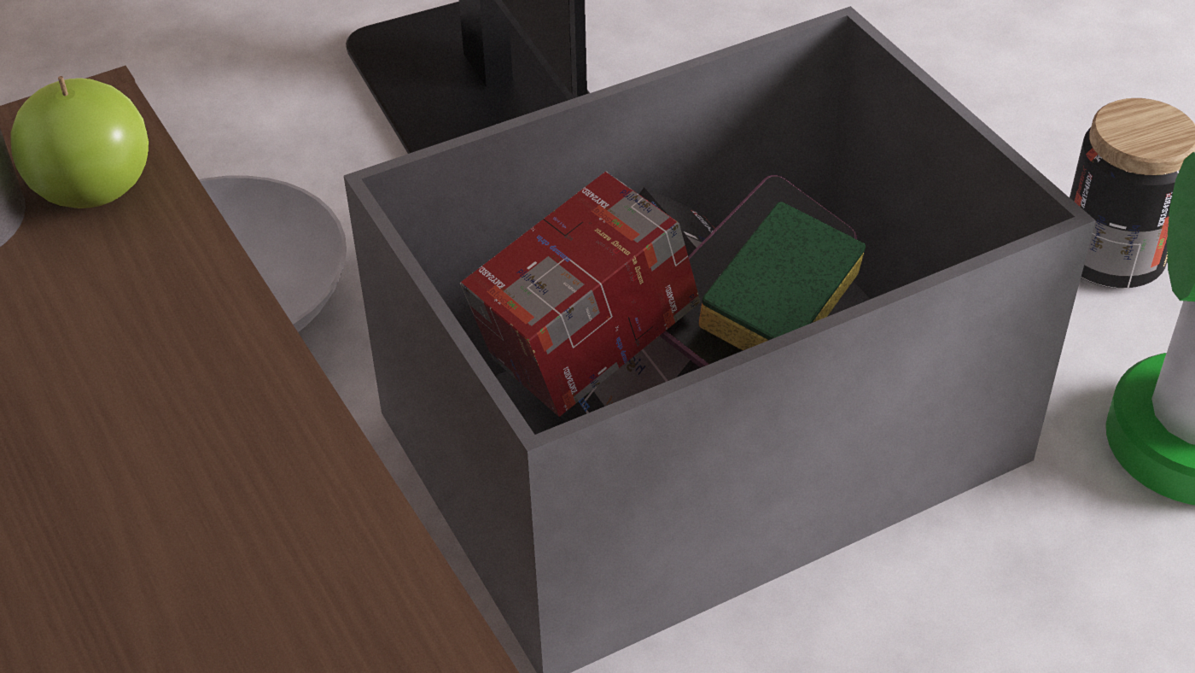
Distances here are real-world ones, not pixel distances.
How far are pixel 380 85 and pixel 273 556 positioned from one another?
0.829 m

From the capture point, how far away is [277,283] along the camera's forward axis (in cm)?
128.8

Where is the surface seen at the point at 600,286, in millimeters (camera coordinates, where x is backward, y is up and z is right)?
(-961, 29, 2)

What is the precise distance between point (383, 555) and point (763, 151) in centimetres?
59.7

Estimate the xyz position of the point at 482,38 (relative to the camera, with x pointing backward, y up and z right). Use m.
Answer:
(-1.415, 0.254, -0.098)

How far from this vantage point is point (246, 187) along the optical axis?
130.5cm

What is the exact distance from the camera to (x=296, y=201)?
1295mm

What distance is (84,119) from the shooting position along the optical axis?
2.653 feet

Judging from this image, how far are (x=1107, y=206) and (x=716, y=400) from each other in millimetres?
443

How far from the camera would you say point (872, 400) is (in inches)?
39.63

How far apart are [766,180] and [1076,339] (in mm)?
294

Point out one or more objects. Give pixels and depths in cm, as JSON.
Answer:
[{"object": "sponge", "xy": [781, 279], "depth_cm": 101.5}, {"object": "monitor", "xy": [471, 65], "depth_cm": 147.4}]

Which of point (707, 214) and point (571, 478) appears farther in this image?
point (707, 214)

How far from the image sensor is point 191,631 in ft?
2.177

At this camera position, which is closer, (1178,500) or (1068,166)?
(1178,500)

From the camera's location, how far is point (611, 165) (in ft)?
3.727

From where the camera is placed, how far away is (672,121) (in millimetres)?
1137

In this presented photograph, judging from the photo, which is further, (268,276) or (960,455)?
(268,276)
